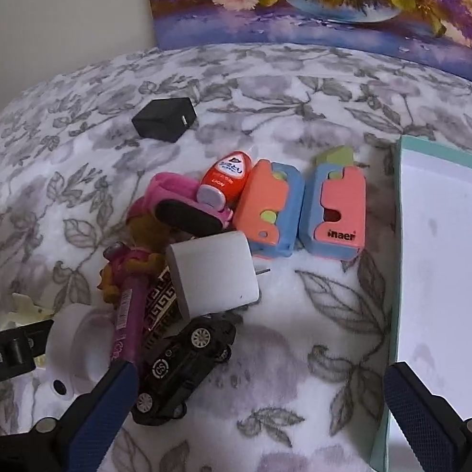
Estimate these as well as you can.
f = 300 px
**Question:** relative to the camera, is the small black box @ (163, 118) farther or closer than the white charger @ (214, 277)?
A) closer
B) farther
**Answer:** B) farther

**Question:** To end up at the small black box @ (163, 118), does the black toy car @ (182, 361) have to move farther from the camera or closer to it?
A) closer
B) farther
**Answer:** B) farther

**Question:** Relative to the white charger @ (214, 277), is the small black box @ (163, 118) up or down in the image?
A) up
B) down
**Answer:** A) up

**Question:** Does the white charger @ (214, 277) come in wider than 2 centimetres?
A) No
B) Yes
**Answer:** B) Yes

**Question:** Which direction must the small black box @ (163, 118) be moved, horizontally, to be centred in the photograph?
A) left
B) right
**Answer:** B) right

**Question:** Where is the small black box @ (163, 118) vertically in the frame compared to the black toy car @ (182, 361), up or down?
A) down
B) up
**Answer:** B) up

